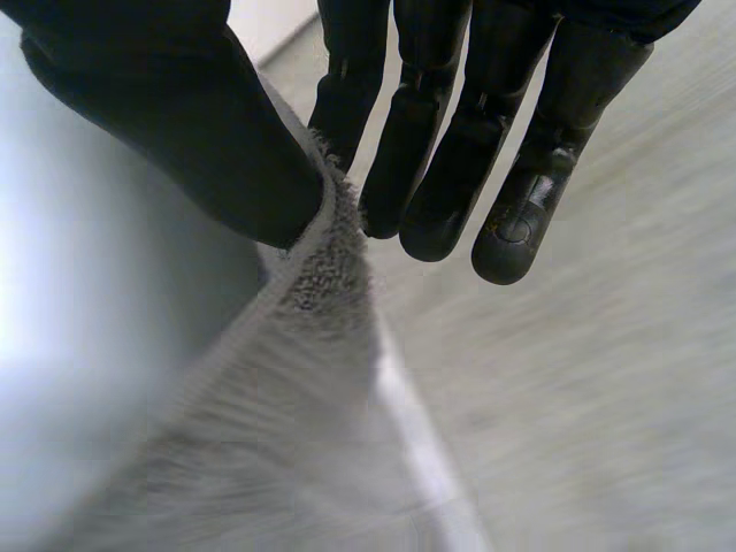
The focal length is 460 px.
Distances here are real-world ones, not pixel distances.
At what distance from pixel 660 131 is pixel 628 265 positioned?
0.172 m

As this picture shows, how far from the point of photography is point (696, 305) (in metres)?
0.489

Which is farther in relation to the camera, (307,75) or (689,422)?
(307,75)

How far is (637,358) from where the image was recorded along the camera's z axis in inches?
19.78

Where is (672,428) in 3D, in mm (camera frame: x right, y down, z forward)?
(325, 165, 472)

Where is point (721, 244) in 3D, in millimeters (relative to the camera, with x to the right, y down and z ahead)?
(392, -31, 492)

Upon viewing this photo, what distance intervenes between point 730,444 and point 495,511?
0.828 ft

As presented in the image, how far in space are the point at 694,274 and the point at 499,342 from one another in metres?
0.226

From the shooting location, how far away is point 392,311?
65.6 centimetres

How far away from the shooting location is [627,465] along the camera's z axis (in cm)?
48.3

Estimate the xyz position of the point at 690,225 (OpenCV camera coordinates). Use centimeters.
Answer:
(37.1, -5.3, 50.9)

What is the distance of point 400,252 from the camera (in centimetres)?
67.2

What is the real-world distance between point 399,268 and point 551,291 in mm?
211

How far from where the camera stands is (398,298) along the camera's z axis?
0.656 meters

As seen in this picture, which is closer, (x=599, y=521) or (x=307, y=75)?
(x=599, y=521)

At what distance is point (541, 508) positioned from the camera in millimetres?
510

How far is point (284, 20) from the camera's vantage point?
852mm

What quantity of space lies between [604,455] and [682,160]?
35.4 centimetres

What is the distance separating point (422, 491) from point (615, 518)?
20.5 cm

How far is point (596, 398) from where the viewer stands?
1.677 ft

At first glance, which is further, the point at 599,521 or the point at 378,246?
the point at 378,246
